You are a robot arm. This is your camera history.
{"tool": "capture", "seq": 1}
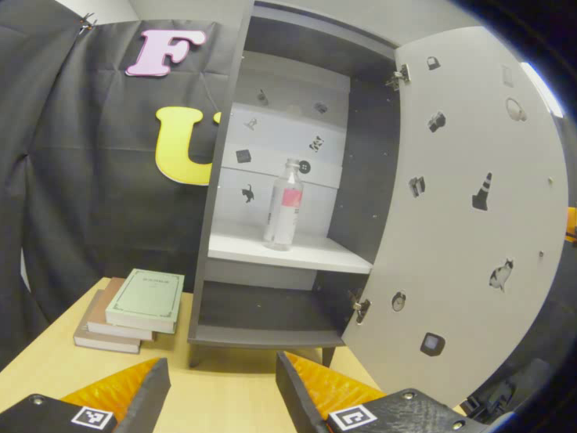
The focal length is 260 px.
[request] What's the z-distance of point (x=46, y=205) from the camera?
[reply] Measured from the camera, point (x=46, y=205) is 60.7 cm away.
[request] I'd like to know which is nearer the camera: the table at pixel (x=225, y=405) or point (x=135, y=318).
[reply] Of the table at pixel (x=225, y=405) and point (x=135, y=318), the lower depth value goes to the table at pixel (x=225, y=405).
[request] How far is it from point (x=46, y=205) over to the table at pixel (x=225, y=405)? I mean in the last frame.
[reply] The distance from point (x=46, y=205) to the table at pixel (x=225, y=405) is 97.7 cm.
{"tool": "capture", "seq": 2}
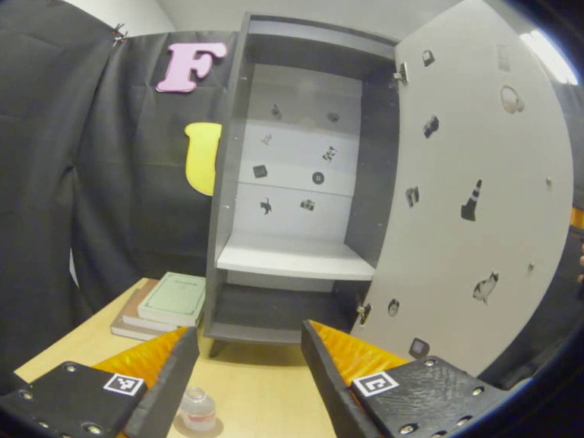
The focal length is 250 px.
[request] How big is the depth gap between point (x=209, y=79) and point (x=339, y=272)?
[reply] Along the optical axis, point (x=209, y=79) is offset behind point (x=339, y=272) by 32.2 cm.
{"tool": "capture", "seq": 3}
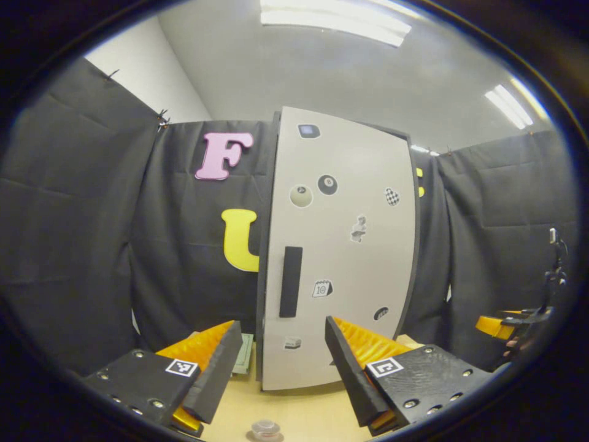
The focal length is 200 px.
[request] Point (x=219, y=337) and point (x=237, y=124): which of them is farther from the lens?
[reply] Depth comparison of point (x=219, y=337) and point (x=237, y=124): the farther is point (x=237, y=124).
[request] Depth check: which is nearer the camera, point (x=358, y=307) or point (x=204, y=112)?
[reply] For point (x=358, y=307) versus point (x=204, y=112), closer to the camera is point (x=358, y=307).
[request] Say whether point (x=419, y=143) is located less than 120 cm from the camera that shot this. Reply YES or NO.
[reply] NO.
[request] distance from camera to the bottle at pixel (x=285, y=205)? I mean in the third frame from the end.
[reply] The estimated depth of the bottle at pixel (x=285, y=205) from the camera is 50.9 cm.
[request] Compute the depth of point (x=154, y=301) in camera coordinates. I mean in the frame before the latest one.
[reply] Point (x=154, y=301) is at a depth of 59.6 cm.
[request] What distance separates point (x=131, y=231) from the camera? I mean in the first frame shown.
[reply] The picture puts point (x=131, y=231) at a depth of 76.9 cm.
